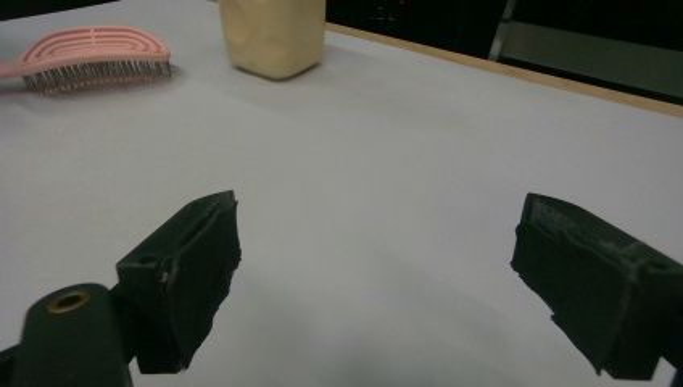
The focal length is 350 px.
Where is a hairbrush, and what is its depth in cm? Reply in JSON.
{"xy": [89, 55], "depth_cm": 29.0}
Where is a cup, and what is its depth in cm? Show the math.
Position in the image: (274, 37)
Edge pixels: (224, 40), (324, 40)
Size in the image = 324 - 224 = 100 px
Physical size ≈ 9.9 cm
Depth = focal length * physical size / size in the image = 350 * 9.9 / 100 = 34.6 cm
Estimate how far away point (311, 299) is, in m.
0.166
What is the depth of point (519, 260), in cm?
9.3
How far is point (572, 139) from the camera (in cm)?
28.9
